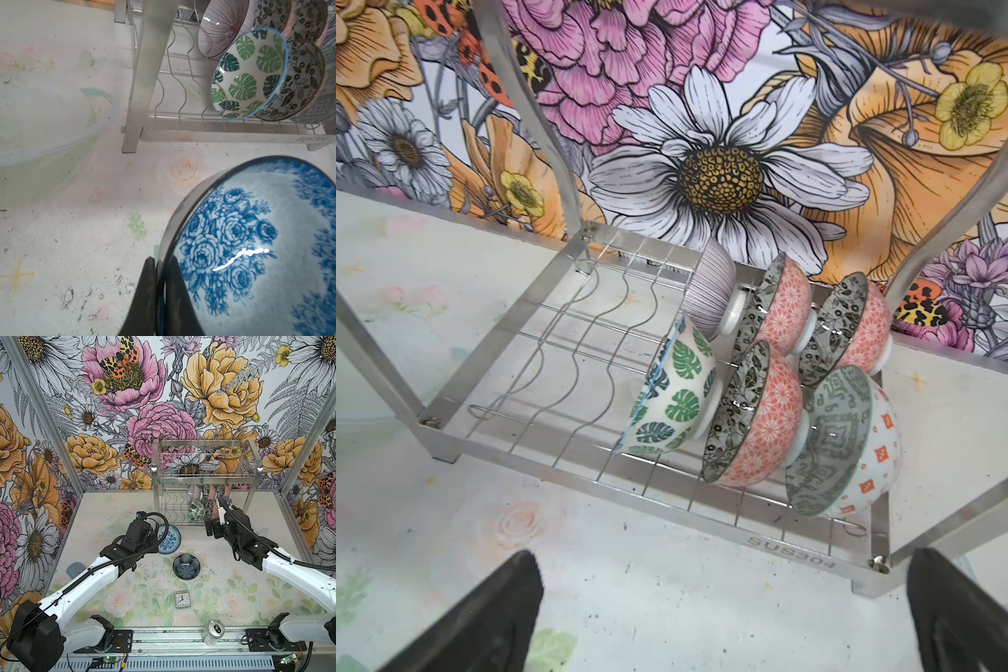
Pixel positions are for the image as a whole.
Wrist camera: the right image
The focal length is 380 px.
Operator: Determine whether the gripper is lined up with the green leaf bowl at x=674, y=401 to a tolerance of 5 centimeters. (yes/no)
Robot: No
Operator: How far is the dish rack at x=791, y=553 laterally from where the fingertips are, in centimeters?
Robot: 5 centimeters to the right, approximately.
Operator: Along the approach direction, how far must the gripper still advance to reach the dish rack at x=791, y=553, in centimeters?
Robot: Roughly 12 centimeters ahead of the tips.
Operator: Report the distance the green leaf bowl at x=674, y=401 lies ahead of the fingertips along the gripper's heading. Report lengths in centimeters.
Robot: 16 centimeters.
